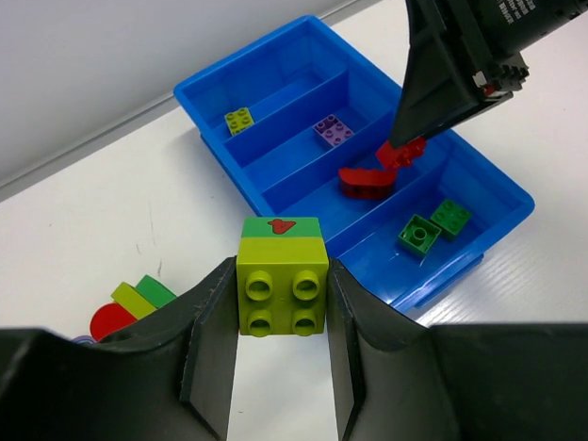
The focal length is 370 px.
* **the purple brick located at (333, 131) / the curved red brick located at (366, 181) distance:** 3.4 in
* **distance from camera to point (156, 61):** 21.0 in
* **the yellow-green brick located at (238, 120) camera range:** 18.4 in
* **est. distance the yellow-green brick located at (238, 120) to point (177, 41):** 6.8 in
* **sensor-to-curved red brick located at (366, 181) distance:** 15.5 in
